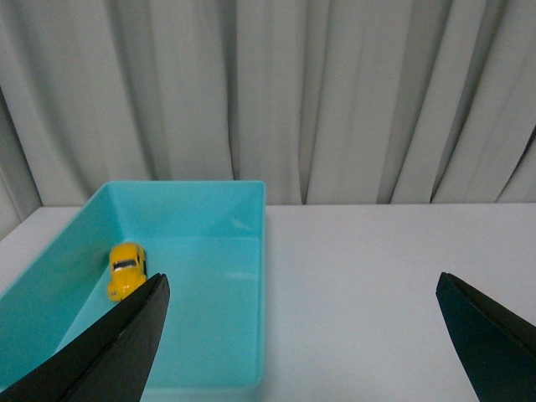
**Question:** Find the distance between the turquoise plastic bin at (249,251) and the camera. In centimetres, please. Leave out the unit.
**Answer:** 51.5

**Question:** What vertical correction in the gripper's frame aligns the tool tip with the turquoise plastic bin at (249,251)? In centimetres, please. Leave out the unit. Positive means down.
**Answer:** 24.9

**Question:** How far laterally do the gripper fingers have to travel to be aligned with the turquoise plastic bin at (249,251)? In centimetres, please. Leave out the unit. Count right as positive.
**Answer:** -3.6

